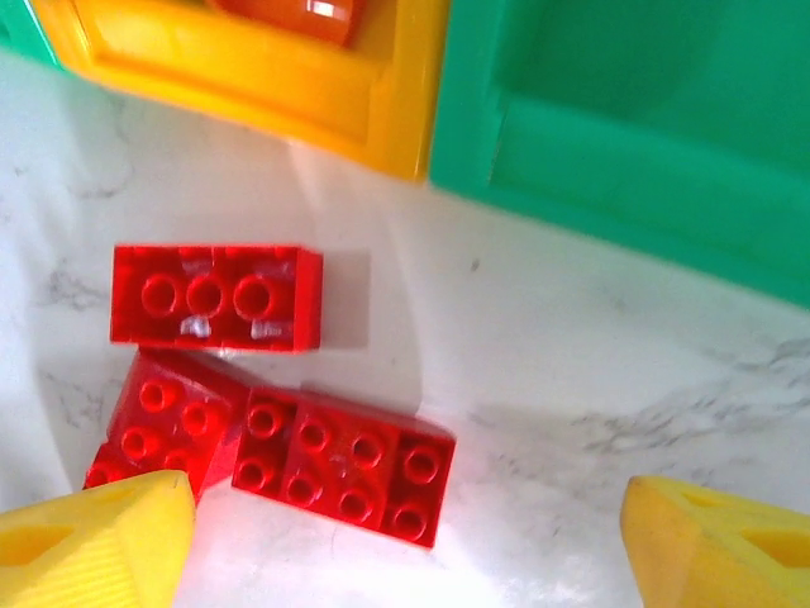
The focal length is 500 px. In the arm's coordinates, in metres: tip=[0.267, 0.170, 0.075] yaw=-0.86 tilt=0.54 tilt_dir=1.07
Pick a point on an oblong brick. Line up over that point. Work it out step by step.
Oblong brick: pixel (215, 295)
Spot straight below the gripper: (442, 450)
Error right in the picture ≈ -0.069 m
Error up in the picture ≈ 0.044 m
Picture right, in the arm's axes = (cos(yaw), sin(yaw)) = (cos(-0.86), sin(-0.86)) = (0.652, -0.758)
Picture up, in the arm's axes = (-sin(yaw), cos(yaw)) = (0.758, 0.652)
Move = error right × picture right + error up × picture up = -0.069 × (0.652, -0.758) + 0.044 × (0.758, 0.652) = (-0.012, 0.081) m
Target = tip + move = (0.267, 0.170) + (-0.012, 0.081) = (0.255, 0.251) m
Length of the move = √((-0.012)² + 0.081²) = 0.082 m
Lined up to begin with (within 0.02 m)? 0.082 ≥ 0.02, so no
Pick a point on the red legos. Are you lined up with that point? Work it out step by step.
Red legos: pixel (342, 465)
Spot straight below the gripper: (442, 450)
Error right in the picture ≈ -0.028 m
Error up in the picture ≈ -0.005 m
Picture right, in the arm's axes = (cos(yaw), sin(yaw)) = (cos(-0.86), sin(-0.86)) = (0.652, -0.758)
Picture up, in the arm's axes = (-sin(yaw), cos(yaw)) = (0.758, 0.652)
Move = error right × picture right + error up × picture up = -0.028 × (0.652, -0.758) + (-0.005) × (0.758, 0.652) = (-0.022, 0.018) m
Target = tip + move = (0.267, 0.170) + (-0.022, 0.018) = (0.245, 0.188) m
Length of the move = √((-0.022)² + 0.018²) = 0.028 m
Lined up (within 0.02 m)? 0.028 ≥ 0.02, so no
